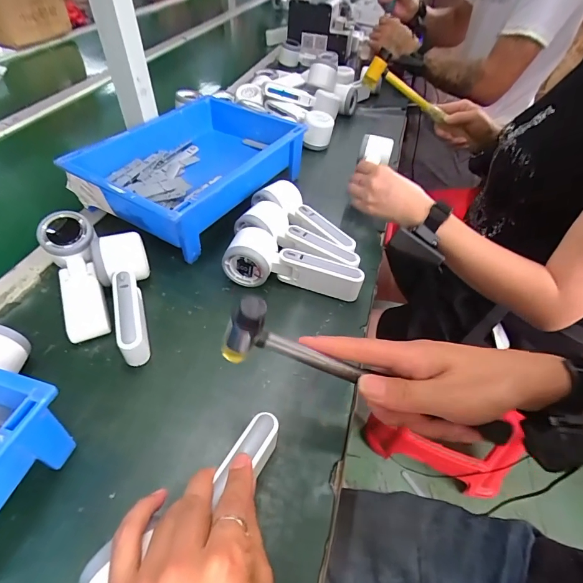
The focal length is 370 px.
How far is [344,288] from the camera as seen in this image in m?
0.436

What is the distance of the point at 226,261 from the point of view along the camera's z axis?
0.445 meters

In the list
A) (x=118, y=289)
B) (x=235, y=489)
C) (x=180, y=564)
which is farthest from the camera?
(x=118, y=289)

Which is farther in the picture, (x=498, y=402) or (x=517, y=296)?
(x=517, y=296)

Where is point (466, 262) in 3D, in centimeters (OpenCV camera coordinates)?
(22.2, -3.7, 46.8)

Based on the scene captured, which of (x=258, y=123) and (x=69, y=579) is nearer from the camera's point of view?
(x=69, y=579)

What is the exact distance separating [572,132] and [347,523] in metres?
0.546

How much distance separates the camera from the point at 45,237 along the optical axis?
17.05 inches

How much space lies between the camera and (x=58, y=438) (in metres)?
0.298

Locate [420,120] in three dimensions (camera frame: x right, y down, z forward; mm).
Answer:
(378, -500, 1078)

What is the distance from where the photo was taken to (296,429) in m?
0.347

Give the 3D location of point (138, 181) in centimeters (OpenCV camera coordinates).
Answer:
(-22.5, -16.2, 54.2)

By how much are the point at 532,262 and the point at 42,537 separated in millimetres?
560

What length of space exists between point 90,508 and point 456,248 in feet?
1.529

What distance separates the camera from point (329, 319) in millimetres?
436

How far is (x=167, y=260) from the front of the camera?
489mm

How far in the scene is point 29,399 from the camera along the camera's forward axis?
26.4 centimetres

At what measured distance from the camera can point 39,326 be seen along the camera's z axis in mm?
409

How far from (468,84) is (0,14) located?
4.565ft

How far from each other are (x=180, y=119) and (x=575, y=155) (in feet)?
1.904

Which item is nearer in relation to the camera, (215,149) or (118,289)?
(118,289)

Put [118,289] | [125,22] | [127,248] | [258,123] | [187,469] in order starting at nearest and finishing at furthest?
[187,469] → [118,289] → [127,248] → [125,22] → [258,123]

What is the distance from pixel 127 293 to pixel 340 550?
0.387 metres
